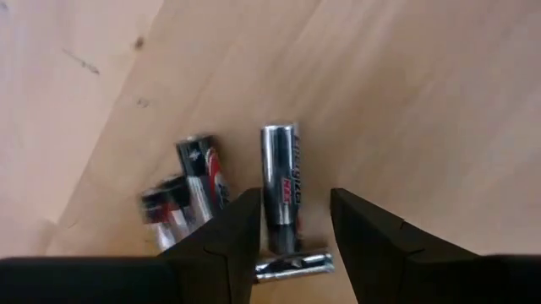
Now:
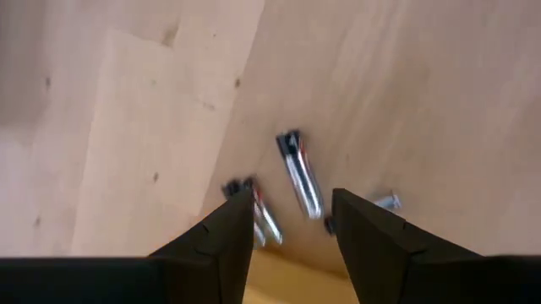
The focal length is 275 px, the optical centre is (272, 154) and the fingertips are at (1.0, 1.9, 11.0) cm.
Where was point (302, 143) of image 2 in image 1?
[214, 156]
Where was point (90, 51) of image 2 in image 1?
out of view
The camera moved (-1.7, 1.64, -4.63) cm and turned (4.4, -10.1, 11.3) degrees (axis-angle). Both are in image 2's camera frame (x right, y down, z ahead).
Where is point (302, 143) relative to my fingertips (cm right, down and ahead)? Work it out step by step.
Same point in image 1: (214, 156)
Lens distortion: small
With the camera's turn undone = (214, 156) rotated by (-4.4, 10.1, -11.3) degrees = (266, 183)
Parallax in y = 183 - 143 = 40 px
Pixels from centre = 183 - 154 = 29 px
Depth = (focal length * move down - pixels from centre * move ahead) / parallax = (275 * 1.64 - 29 * (-4.63)) / 40 = (451 - (-134.27)) / 40 = 585.27 / 40 = 14.6 cm
Right of the camera = (x - centre x) * depth / focal length = (302 - 272) * 14.6 / 275 = 1.6 cm
Down from the camera = (y - centre y) * depth / focal length = (143 - 154) * 14.6 / 275 = -0.6 cm
Offset = (right, down, depth) - fingertips = (1.6, -0.6, 14.6) - (1.0, 1.9, 11.0) = (0.6, -2.5, 3.6) cm
Between the fingers? no
